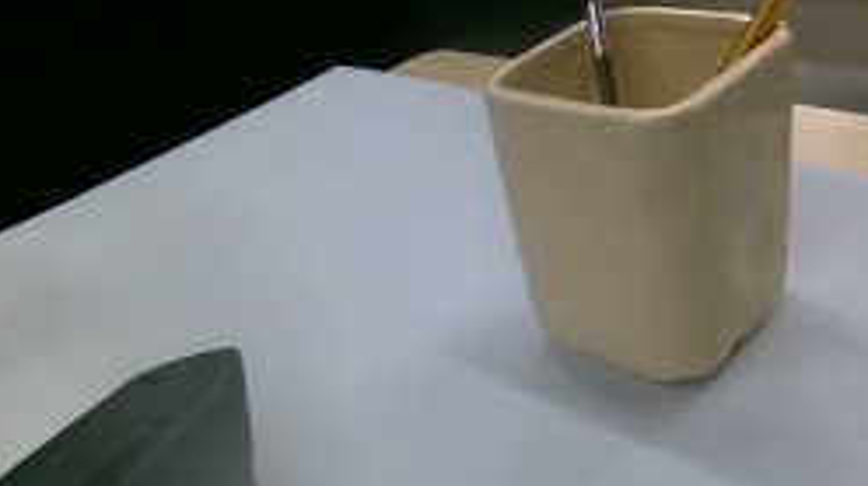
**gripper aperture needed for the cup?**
0.099 meters.

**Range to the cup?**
0.221 meters.

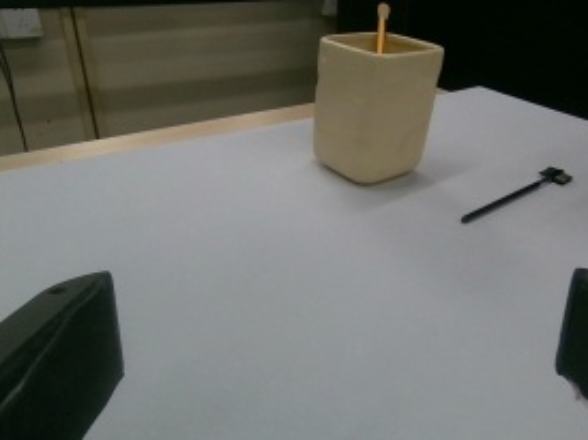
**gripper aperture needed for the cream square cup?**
0.097 meters.

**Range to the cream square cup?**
0.357 meters.

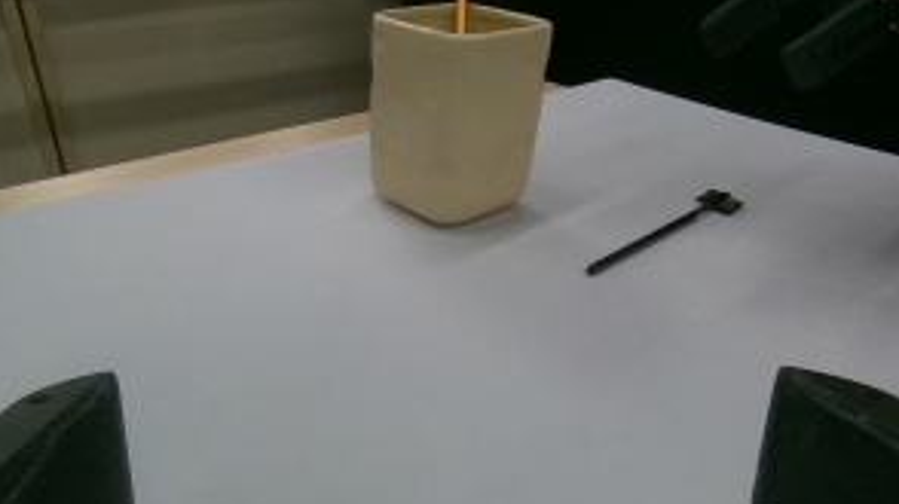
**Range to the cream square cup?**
0.350 meters.

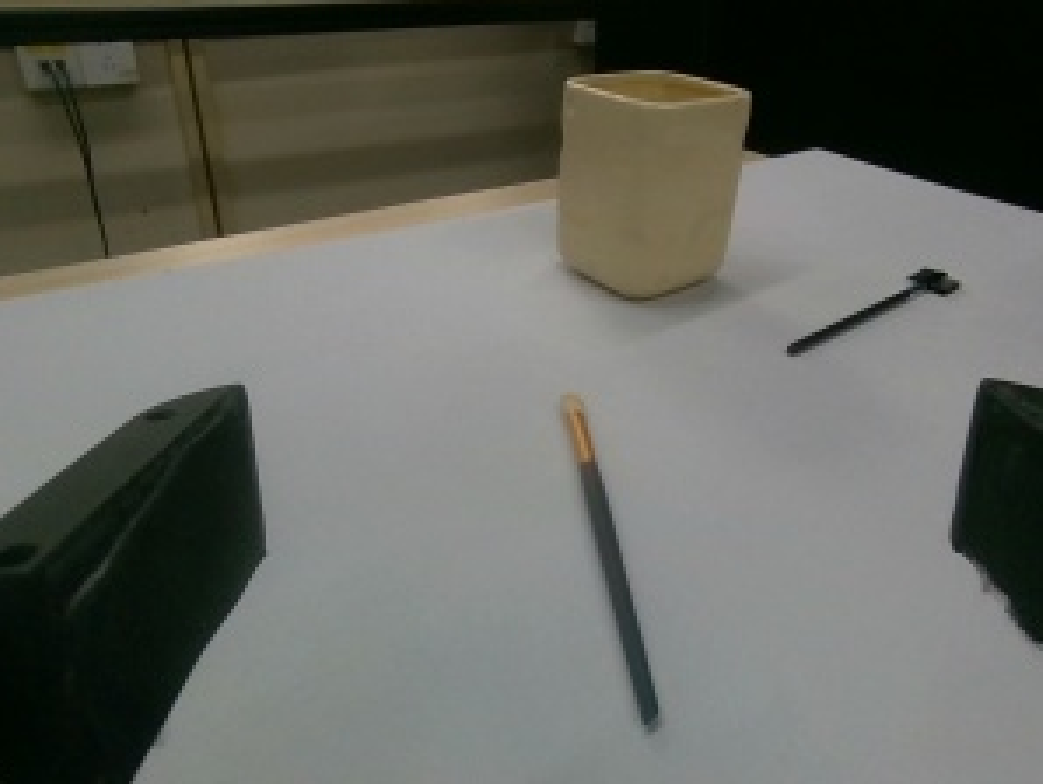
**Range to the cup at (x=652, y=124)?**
0.378 meters.

